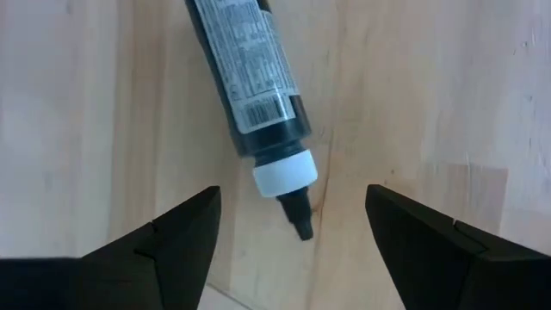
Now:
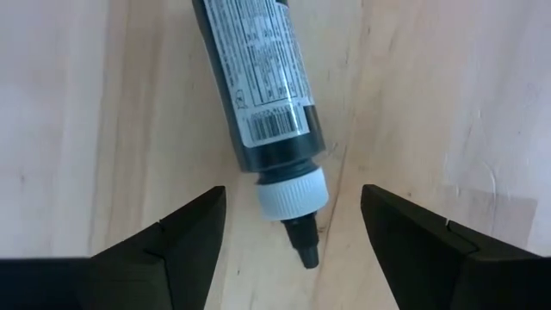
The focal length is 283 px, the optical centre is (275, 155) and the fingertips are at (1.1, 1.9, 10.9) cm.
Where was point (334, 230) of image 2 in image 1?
[327, 209]
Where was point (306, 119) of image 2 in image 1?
[292, 106]
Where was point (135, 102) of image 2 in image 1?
[144, 105]
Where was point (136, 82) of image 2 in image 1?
[144, 87]
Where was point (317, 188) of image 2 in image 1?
[306, 165]
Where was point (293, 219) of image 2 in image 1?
[287, 194]
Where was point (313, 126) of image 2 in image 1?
[299, 112]
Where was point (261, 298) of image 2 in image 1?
[265, 277]
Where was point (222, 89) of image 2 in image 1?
[219, 86]
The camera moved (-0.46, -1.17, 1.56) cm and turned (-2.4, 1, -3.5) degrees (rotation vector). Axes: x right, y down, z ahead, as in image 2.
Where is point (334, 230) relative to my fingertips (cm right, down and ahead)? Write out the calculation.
Match in image 1: (327, 209)
Lens distortion: small
With the camera's turn undone = (327, 209) rotated by (2.4, -1, 3.5) degrees = (319, 200)
Parallax in y = 200 - 230 = -30 px
Pixels from centre = 200 - 155 = 45 px
Depth = (focal length * move down - pixels from centre * move ahead) / parallax = (283 * (-1.17) - 45 * 1.56) / (-30) = (-331.11 - 70.2) / (-30) = -401.31 / (-30) = 13.4 cm
Right of the camera = (x - centre x) * depth / focal length = (334 - 275) * 13.4 / 283 = 2.8 cm
Down from the camera = (y - centre y) * depth / focal length = (230 - 155) * 13.4 / 283 = 3.6 cm
Offset = (right, down, depth) - fingertips = (2.8, 3.6, 13.4) - (1.1, 1.9, 10.9) = (1.7, 1.7, 2.5) cm
Between the fingers? no
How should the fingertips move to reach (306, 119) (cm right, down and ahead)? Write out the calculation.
Match in image 1: (292, 106)
Lens distortion: small
With the camera's turn undone = (292, 106) rotated by (2.4, -1, 3.5) degrees = (291, 95)
Parallax in y = 95 - 119 = -24 px
Pixels from centre = 95 - 155 = -60 px
Depth = (focal length * move down - pixels from centre * move ahead) / parallax = (283 * (-1.17) - (-60) * 1.56) / (-24) = (-331.11 - (-93.6)) / (-24) = -237.51 / (-24) = 9.9 cm
Right of the camera = (x - centre x) * depth / focal length = (306 - 275) * 9.9 / 283 = 1.1 cm
Down from the camera = (y - centre y) * depth / focal length = (119 - 155) * 9.9 / 283 = -1.3 cm
Offset = (right, down, depth) - fingertips = (1.1, -1.3, 9.9) - (1.1, 1.9, 10.9) = (0.0, -3.2, -1.0) cm
Between the fingers? no
